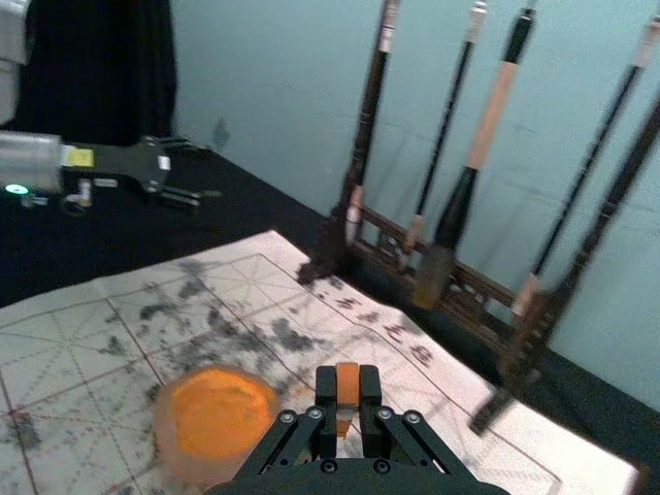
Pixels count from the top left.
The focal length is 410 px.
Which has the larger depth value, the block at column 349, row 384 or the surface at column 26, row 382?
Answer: The surface at column 26, row 382.
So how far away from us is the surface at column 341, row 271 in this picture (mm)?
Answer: 535 mm.
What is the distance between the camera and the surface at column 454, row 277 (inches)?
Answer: 15.3 in.
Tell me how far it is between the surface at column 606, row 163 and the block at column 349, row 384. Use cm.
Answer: 37.7 cm.
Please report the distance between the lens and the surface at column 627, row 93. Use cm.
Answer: 25.3 cm.
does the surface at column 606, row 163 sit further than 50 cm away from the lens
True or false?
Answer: False.
